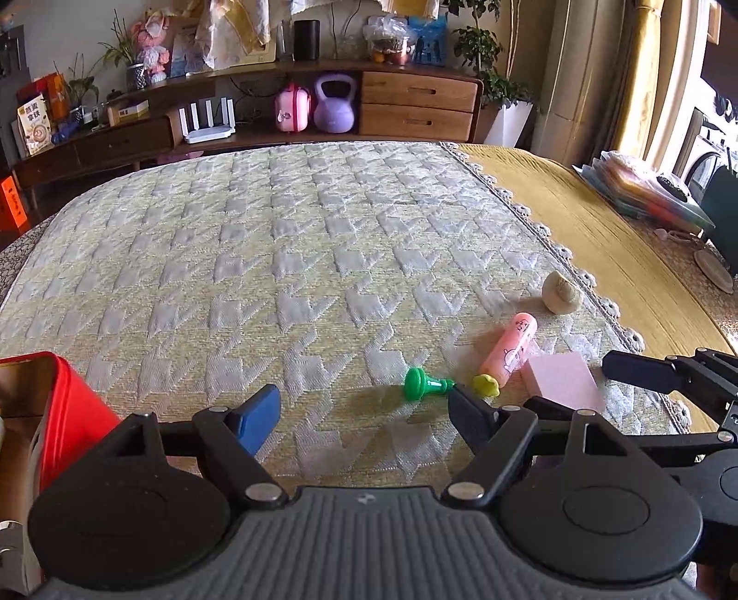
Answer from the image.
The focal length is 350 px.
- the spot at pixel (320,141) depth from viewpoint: 134.1 cm
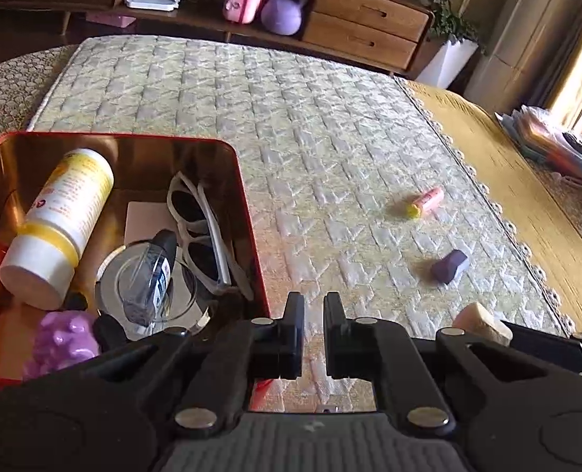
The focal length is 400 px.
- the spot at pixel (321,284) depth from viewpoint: 29.6 cm
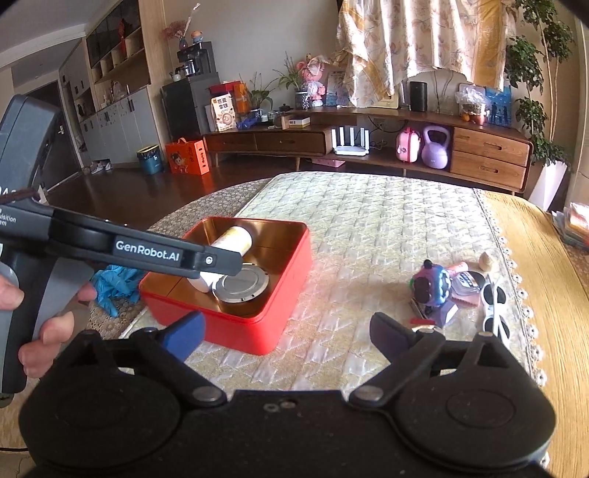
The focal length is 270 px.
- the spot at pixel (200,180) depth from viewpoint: 220.1 cm
